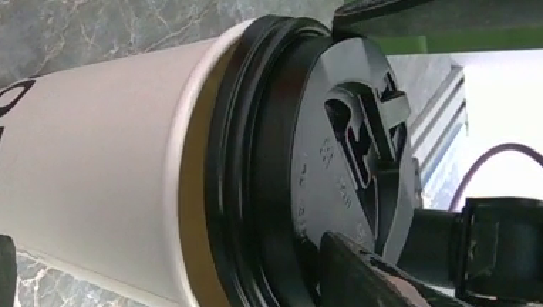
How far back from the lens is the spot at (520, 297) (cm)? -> roughly 45.2 centimeters
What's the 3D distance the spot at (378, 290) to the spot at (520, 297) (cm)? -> roughly 38.3 centimeters
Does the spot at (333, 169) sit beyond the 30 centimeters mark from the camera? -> no
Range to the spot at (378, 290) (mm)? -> roughly 109 millimeters
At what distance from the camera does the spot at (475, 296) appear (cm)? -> roughly 47.5 centimeters
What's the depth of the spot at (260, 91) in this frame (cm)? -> roughly 14.1 centimeters
